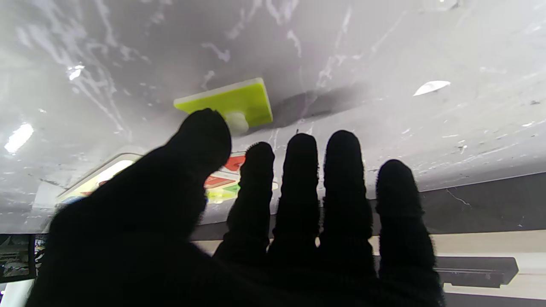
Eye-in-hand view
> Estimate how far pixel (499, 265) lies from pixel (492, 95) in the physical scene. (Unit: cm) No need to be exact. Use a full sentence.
Pixel (492, 95) and pixel (499, 265) sit about 41 cm from each other.
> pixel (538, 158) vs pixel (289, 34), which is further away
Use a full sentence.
When pixel (538, 158) and pixel (289, 34) are compared by camera distance, the farther is pixel (538, 158).
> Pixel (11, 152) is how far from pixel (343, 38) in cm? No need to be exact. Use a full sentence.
The Euclidean distance from pixel (343, 38) to pixel (11, 152) measures 23 cm.
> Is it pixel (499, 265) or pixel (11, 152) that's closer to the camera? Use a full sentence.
Between pixel (499, 265) and pixel (11, 152), the one closer to the camera is pixel (11, 152).
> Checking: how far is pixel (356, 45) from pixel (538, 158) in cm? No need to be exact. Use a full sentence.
The Euclidean distance from pixel (356, 45) to pixel (538, 158) measures 35 cm.
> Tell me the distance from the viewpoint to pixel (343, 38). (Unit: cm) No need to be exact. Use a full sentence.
Pixel (343, 38) is at a depth of 9 cm.
